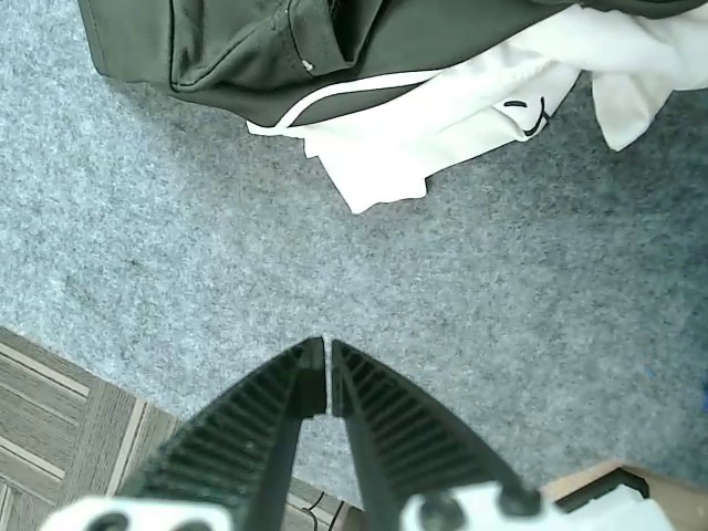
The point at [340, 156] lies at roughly twenty-two centimetres from the camera.
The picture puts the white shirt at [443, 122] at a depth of twenty-one centimetres.
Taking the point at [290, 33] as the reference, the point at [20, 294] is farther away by twelve centimetres.
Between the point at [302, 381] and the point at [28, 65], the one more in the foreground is the point at [302, 381].
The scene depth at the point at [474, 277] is twenty-five centimetres.
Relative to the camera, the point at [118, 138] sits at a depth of twenty-eight centimetres.
